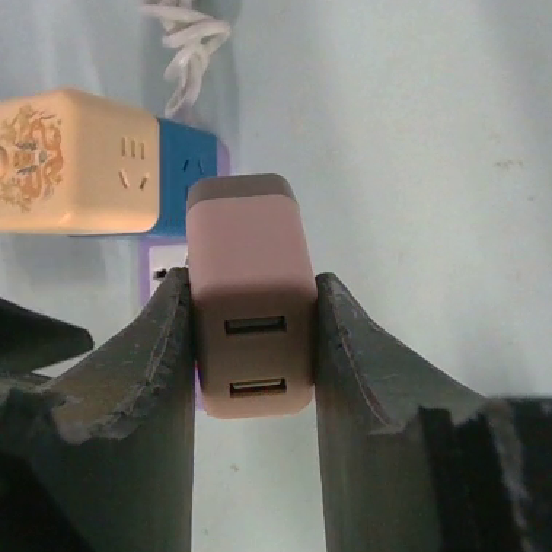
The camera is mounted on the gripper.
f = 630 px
Suppose someone pokes the beige cube adapter so it slides right in the picture; does it go away from the centre or toward the centre of the frame?
A. toward the centre
B. away from the centre
Answer: A
For a product photo, which of the mauve plug or the beige cube adapter would need the bigger light tent?
A. the beige cube adapter
B. the mauve plug
Answer: A
Would a photo of the beige cube adapter taken from the same distance as one of the mauve plug show it larger?
A. yes
B. no
Answer: A
Putting the beige cube adapter into the spot the mauve plug currently occupies means moving it which way in the image, left or right?
A. left
B. right
Answer: B
Pulled directly away from the camera, would the mauve plug lead the way ahead of the beige cube adapter?
A. yes
B. no
Answer: B
